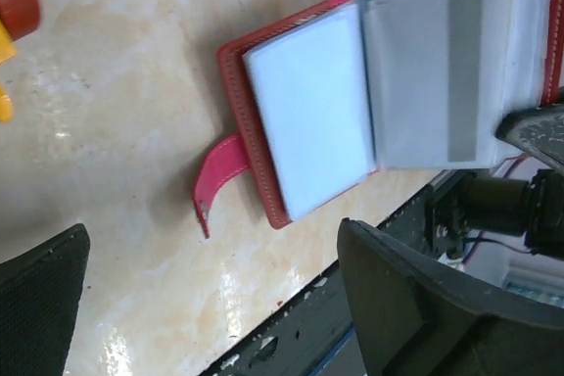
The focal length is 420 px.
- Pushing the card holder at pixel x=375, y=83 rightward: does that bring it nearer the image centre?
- No.
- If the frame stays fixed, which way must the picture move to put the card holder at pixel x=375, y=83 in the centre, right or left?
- Left.
